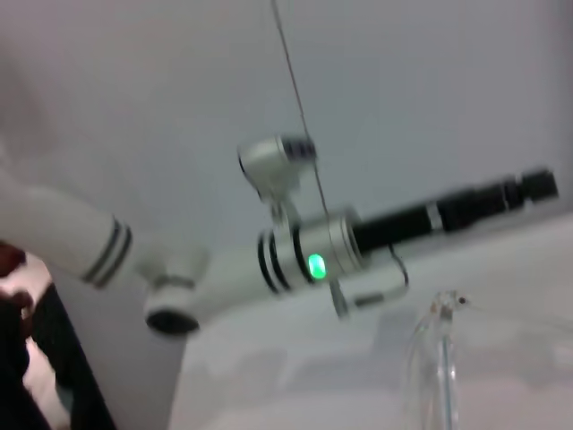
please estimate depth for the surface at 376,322 Looks like 637 mm.
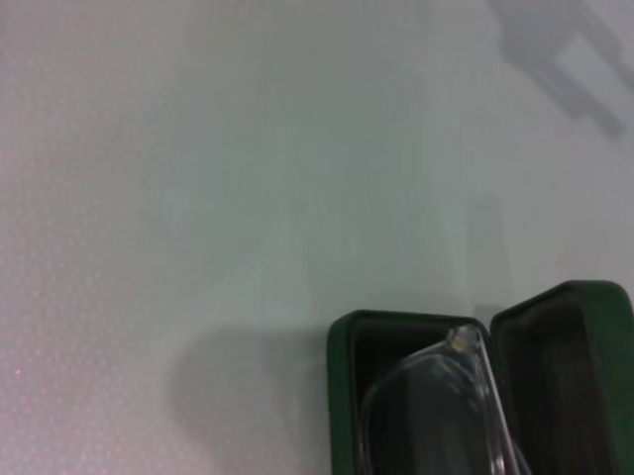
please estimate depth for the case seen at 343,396 Looks like 204 mm.
